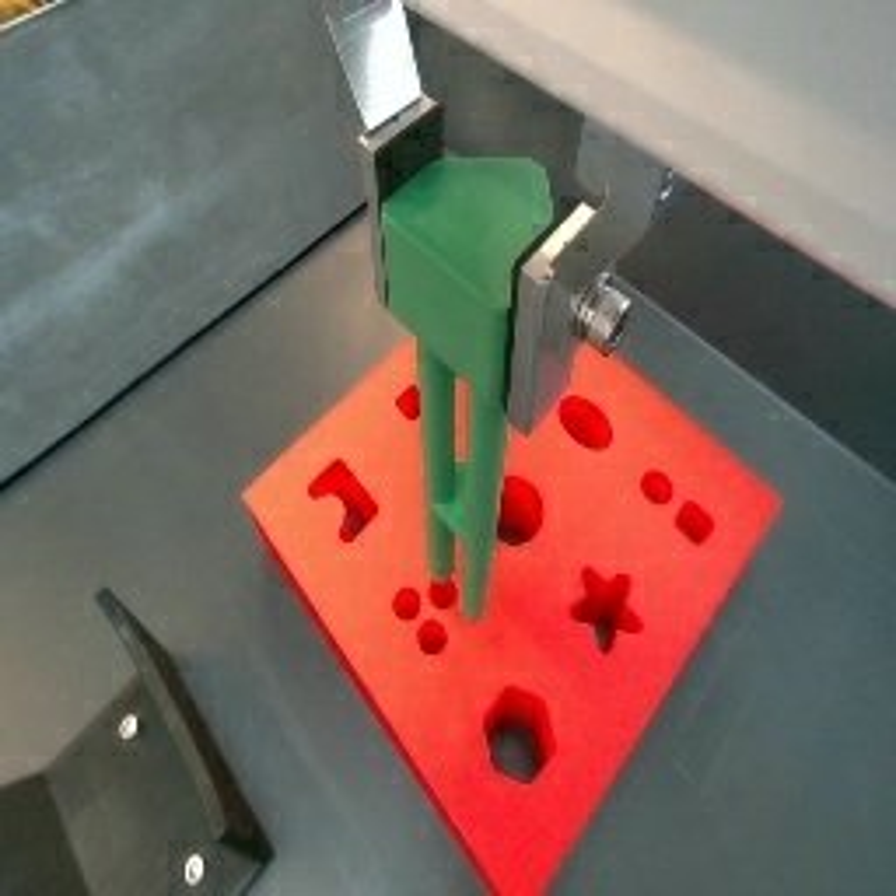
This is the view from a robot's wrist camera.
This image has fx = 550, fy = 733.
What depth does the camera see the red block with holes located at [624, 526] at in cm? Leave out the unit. 30.9
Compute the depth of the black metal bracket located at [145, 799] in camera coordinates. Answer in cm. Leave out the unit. 29.2
